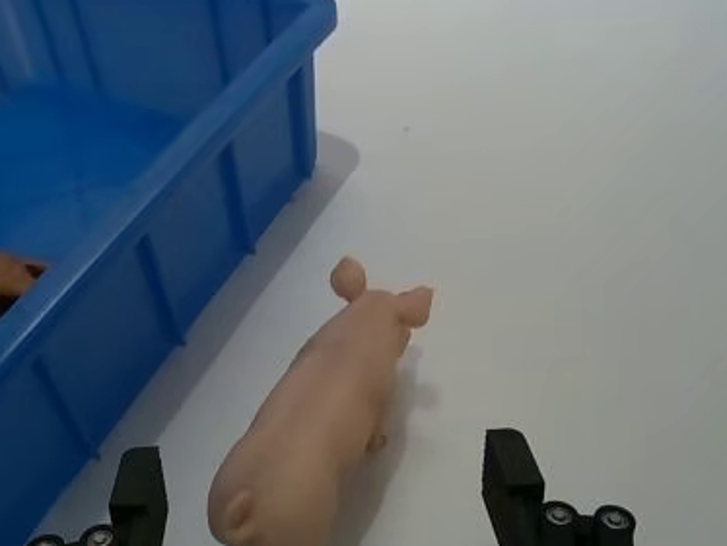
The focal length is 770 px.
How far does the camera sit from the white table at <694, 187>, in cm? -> 31.0
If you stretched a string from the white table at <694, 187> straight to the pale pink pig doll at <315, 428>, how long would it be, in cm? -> 20.2
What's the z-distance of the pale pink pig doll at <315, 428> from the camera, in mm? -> 183
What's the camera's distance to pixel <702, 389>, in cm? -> 24.8
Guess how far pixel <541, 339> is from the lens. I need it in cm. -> 26.2
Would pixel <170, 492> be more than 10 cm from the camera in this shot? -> Yes.
